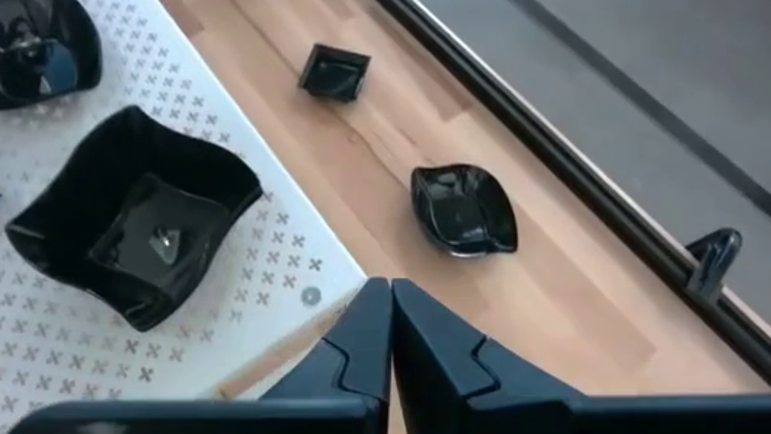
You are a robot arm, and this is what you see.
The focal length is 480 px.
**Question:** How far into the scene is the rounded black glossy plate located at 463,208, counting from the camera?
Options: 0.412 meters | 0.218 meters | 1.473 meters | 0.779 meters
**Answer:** 0.412 meters

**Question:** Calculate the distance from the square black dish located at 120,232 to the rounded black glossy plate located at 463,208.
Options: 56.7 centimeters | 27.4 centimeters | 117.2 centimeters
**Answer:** 27.4 centimeters

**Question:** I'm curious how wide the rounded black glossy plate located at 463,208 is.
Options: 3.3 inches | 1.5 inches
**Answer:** 3.3 inches

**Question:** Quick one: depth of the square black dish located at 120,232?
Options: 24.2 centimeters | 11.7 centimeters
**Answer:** 24.2 centimeters

